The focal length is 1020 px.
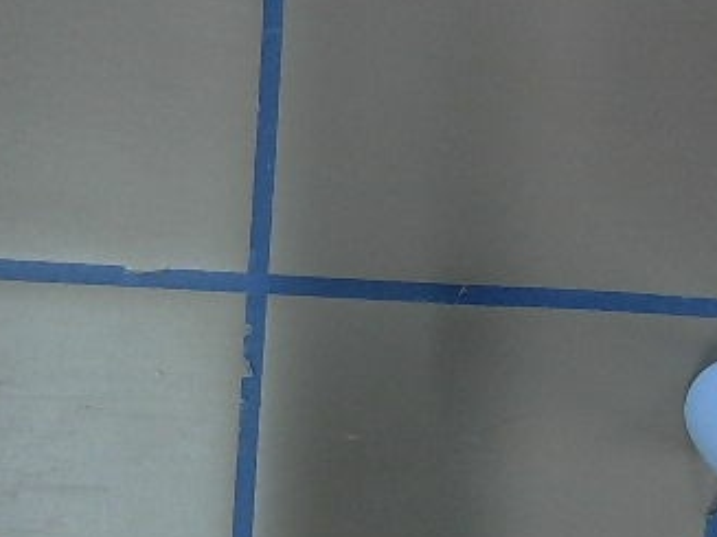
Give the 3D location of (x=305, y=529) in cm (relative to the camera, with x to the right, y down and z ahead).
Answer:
(-2.6, 13.0, 50.2)

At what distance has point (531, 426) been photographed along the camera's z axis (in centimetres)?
50.9

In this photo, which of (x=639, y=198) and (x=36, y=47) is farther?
(x=639, y=198)

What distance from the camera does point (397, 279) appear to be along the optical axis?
0.498 metres

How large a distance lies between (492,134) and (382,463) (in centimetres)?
17.1

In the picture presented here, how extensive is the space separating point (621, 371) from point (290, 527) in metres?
0.183

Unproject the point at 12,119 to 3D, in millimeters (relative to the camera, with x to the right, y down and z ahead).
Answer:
(-163, -70, 477)

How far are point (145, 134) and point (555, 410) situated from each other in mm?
243

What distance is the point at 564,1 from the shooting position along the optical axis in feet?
1.631

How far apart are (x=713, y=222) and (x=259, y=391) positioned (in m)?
0.240

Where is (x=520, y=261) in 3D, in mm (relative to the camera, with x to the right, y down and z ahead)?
(80, -3, 503)

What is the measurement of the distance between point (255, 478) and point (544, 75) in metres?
0.243

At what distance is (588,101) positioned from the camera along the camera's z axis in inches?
19.74

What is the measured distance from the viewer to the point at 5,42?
0.475 meters

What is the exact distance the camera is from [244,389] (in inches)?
19.48

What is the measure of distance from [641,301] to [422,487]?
14.4cm

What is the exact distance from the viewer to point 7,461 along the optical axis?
1.596ft

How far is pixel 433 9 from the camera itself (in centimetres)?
49.2

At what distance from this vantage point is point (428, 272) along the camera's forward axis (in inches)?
19.67
